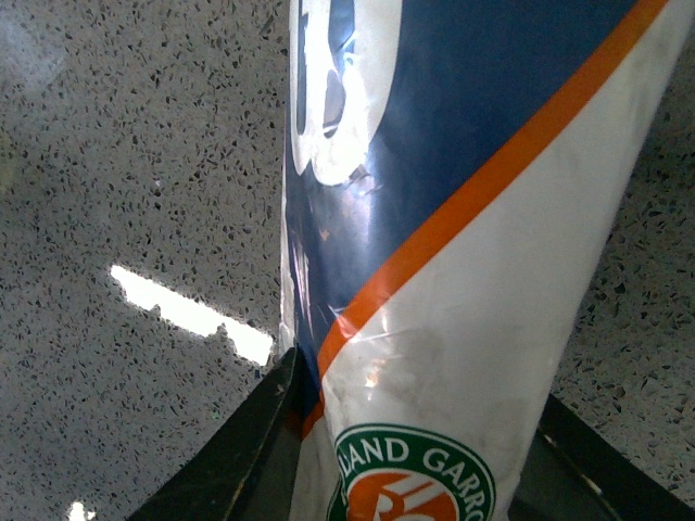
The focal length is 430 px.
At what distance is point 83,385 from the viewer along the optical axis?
0.20 m

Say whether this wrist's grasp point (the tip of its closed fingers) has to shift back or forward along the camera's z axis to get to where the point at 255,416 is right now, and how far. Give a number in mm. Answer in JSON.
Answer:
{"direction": "back", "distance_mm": 28}

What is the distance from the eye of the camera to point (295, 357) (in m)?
0.09

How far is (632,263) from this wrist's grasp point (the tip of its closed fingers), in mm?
78

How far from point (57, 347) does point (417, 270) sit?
204mm

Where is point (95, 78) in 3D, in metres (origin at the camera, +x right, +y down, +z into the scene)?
(-0.098, -0.073, 0.167)

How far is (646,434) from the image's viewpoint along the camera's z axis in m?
0.13

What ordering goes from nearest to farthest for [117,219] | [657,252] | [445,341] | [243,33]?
[445,341]
[657,252]
[243,33]
[117,219]

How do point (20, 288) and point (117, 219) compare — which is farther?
point (20, 288)

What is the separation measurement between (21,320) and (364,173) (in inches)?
8.49

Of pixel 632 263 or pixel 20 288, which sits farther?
pixel 20 288

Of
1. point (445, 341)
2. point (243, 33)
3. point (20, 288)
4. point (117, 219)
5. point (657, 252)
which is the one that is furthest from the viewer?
point (20, 288)

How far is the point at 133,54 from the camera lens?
0.16m

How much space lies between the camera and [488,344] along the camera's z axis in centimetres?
6.0

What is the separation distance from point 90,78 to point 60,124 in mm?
24

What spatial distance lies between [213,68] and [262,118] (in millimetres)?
26

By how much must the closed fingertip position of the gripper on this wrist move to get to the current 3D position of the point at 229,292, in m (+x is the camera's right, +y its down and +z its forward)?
(-0.052, -0.012, 0.063)

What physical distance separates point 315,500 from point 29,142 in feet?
0.62

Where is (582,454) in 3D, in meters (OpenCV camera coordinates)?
(0.036, 0.029, 0.065)

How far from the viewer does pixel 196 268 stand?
0.17 meters

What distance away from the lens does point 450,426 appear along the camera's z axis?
63 mm

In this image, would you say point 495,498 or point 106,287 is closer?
point 495,498

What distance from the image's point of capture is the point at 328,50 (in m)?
0.06

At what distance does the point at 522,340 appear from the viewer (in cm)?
6.0

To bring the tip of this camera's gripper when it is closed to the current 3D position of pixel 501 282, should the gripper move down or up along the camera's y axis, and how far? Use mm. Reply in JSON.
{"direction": "up", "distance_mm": 20}

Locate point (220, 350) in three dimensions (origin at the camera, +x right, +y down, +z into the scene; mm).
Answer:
(-50, 33, 169)

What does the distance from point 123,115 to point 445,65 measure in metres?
0.15
